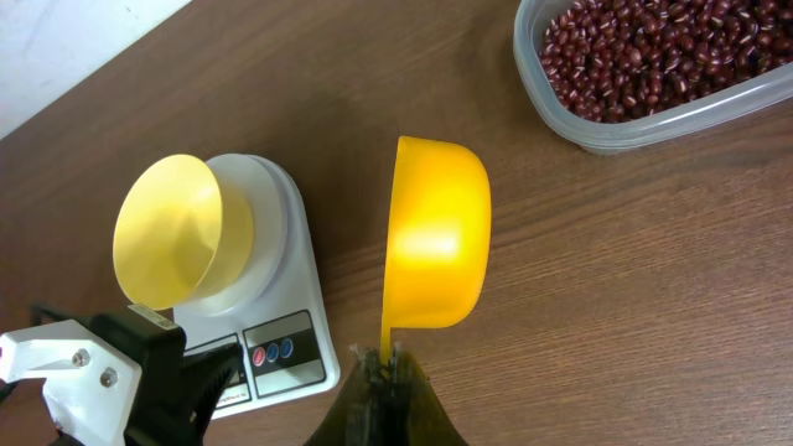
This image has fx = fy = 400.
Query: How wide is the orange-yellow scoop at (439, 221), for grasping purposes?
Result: Just about 2.5 centimetres.
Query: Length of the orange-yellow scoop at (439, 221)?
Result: 4.7 centimetres, roughly.
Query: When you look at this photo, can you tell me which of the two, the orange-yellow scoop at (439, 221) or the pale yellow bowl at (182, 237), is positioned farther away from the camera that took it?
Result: The pale yellow bowl is more distant.
